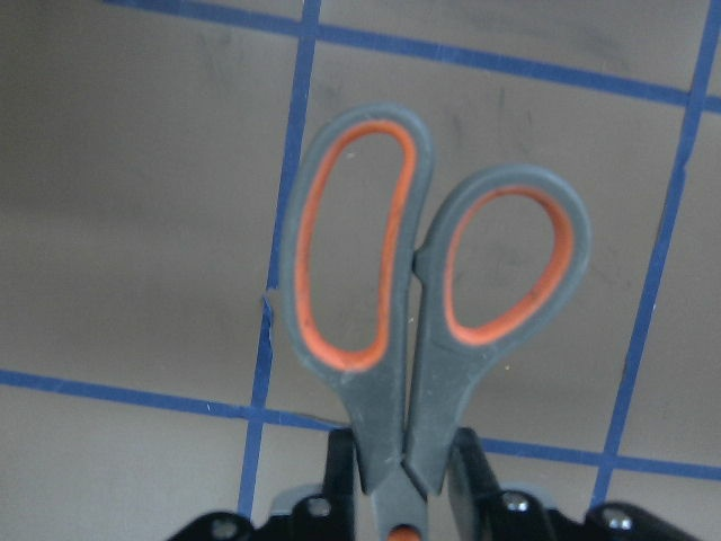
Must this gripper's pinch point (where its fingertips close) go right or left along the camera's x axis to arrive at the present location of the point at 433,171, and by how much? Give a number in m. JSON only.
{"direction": "right", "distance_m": 0.029}

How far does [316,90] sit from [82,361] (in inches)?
8.87

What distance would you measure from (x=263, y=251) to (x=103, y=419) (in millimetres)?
154

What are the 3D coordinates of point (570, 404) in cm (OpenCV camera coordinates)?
(13.9, 8.8, 34.8)

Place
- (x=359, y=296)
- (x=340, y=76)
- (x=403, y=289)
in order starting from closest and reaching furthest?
1. (x=403, y=289)
2. (x=340, y=76)
3. (x=359, y=296)

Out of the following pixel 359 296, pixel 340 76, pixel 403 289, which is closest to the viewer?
pixel 403 289

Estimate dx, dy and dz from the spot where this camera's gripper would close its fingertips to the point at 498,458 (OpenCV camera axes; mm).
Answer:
(80, 68, 193)

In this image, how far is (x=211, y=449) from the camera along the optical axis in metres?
0.35

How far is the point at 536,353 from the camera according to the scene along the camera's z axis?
34.2cm

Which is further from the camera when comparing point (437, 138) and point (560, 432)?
point (560, 432)

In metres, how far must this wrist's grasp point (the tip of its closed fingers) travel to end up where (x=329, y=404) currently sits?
0.19

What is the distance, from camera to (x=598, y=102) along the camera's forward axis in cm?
31.7

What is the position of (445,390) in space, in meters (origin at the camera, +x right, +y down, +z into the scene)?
(0.022, 0.032, 0.140)

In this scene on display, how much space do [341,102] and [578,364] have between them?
0.23m

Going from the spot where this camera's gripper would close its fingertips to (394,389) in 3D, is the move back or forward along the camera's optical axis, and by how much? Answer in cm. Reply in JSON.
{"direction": "back", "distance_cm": 2.1}

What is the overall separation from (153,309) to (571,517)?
0.32 m

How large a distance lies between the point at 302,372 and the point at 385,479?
19.9 cm

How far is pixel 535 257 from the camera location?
33.2 cm

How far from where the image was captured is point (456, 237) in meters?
0.14

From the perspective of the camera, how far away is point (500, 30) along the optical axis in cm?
30.9

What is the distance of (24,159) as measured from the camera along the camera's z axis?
0.31 meters

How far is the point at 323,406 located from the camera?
344 millimetres

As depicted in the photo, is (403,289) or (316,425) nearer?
(403,289)

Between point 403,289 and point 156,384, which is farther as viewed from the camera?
point 156,384

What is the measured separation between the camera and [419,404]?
14.2 cm

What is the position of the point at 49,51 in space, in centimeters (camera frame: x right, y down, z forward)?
(-18.3, -12.9, 30.4)
